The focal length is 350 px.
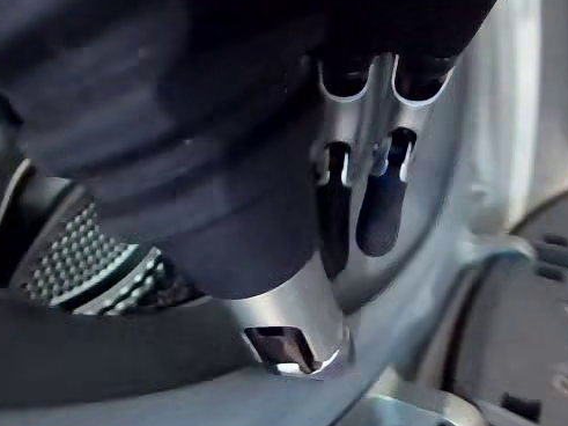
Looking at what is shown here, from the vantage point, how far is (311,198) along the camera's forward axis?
7.1 centimetres

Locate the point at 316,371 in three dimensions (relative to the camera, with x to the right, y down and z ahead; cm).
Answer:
(0.8, 3.9, 8.5)

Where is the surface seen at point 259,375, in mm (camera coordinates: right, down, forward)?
(-6, 40, 85)

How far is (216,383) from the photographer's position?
0.079 meters

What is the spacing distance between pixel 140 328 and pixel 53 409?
0.105ft

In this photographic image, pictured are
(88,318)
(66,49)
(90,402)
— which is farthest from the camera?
(88,318)

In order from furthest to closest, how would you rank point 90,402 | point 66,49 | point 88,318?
1. point 88,318
2. point 90,402
3. point 66,49

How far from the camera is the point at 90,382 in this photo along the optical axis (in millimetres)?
77

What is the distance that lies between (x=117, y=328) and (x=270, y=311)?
0.165ft

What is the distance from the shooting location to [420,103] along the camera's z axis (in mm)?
110

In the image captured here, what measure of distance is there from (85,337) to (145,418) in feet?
0.099

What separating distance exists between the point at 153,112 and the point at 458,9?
6.8 cm

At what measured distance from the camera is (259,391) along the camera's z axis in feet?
0.274

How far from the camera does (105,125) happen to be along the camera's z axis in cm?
5.0

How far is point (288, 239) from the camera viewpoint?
0.067 metres

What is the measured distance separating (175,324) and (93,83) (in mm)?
72

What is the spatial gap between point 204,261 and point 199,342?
39mm

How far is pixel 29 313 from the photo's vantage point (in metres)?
0.091

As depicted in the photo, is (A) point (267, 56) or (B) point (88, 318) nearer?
(A) point (267, 56)

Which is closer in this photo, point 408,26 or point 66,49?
point 66,49

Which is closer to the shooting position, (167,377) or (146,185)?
(146,185)

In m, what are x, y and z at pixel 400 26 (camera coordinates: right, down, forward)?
(0.026, -0.041, 0.080)

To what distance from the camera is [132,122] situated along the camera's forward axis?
0.162 ft
